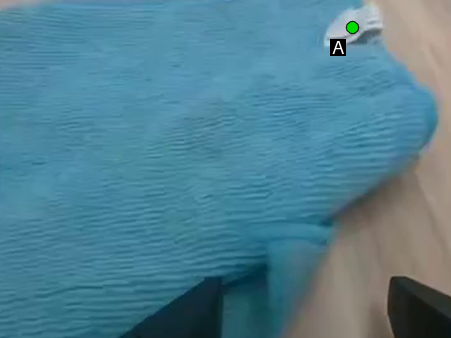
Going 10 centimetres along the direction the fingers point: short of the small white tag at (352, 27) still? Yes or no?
no
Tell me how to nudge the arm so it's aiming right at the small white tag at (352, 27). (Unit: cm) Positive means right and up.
+2.3, +7.0
